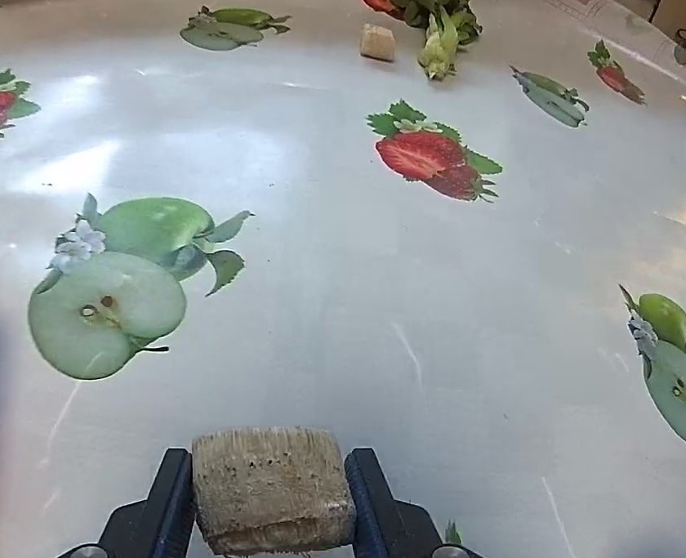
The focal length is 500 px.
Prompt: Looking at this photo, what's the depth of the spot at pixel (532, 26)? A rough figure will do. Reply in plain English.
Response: Somewhere near 18 inches.

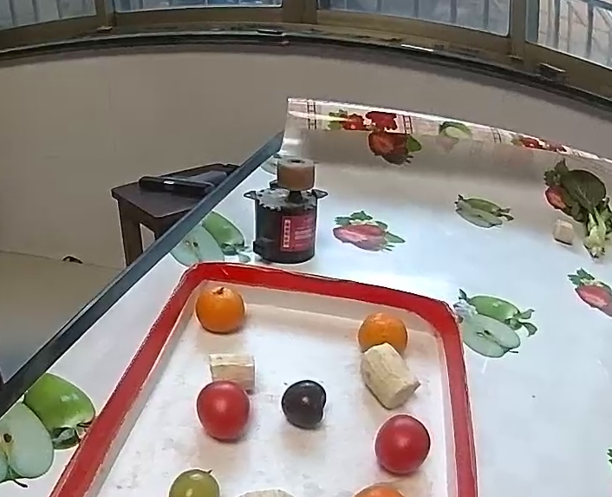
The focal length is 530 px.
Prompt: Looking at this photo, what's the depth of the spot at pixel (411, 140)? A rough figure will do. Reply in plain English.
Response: Somewhere near 29 inches.

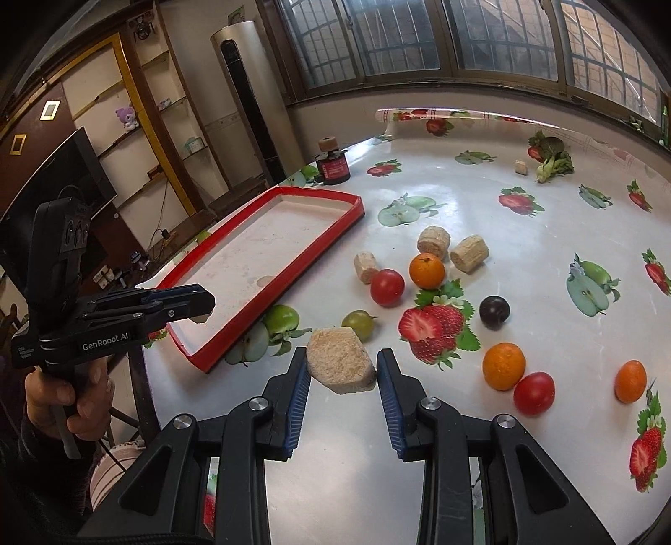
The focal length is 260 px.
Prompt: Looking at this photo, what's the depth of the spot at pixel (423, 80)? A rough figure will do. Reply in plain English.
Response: Somewhere near 41 inches.

